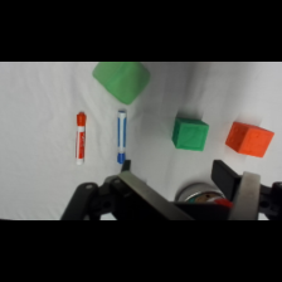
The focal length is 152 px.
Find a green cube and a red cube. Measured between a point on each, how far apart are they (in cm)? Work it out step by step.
Green cube: at (190, 132), depth ~ 29.7 cm
Red cube: at (249, 139), depth ~ 29.6 cm
Offset across the image ~ 11.6 cm
Depth offset = 29.7 - 29.6 = 0.1 cm
Distance = sqrt(offset across the image**2 + depth offset**2) = sqrt(11.6**2 + 0.1**2) = 11.6 cm
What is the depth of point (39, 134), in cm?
34.8
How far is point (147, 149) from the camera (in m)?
0.361
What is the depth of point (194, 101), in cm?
32.5
